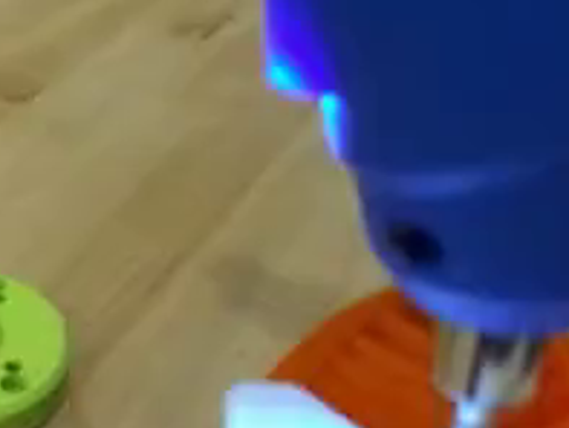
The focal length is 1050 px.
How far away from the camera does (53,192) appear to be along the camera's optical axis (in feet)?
1.607

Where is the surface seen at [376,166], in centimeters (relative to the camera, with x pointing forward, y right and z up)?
(10.1, 0.9, 0.4)

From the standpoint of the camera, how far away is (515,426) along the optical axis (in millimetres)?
124

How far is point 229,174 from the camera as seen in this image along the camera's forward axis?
0.532 metres

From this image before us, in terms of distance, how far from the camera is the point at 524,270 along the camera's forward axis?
0.101 m

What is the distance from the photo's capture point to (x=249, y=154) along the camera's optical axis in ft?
1.812

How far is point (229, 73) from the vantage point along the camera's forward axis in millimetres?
628

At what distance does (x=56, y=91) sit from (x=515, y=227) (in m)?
0.497

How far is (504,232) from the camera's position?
0.099 m

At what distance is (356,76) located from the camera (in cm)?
9.7

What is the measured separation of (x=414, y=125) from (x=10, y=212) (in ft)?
1.306

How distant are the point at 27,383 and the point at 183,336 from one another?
0.081 m

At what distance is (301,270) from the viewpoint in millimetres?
479

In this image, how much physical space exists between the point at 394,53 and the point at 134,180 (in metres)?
0.429

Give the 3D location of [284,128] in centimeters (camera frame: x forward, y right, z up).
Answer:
(58.4, -0.1, 4.7)

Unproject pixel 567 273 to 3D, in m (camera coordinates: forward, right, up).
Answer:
(0.101, 0.026, -0.006)
